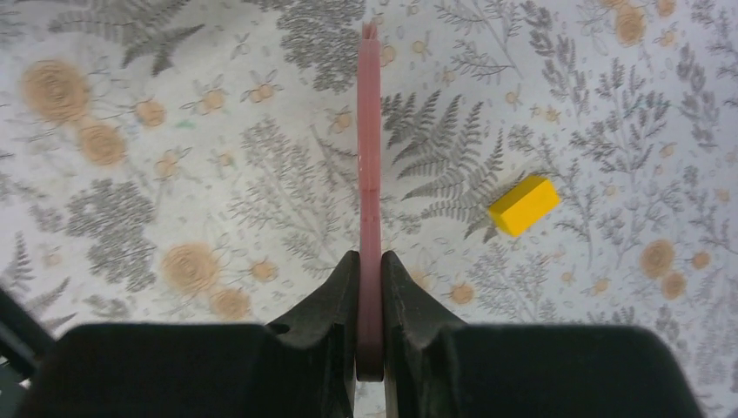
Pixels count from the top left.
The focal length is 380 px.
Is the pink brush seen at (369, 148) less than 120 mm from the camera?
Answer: no
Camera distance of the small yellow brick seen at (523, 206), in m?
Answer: 0.304 m
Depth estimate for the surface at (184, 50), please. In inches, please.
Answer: 10.1 in
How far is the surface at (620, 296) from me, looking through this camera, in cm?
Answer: 37.4 cm
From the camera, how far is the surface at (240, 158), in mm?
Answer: 278 mm
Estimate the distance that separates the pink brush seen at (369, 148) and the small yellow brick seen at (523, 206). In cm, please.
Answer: 19.8 cm
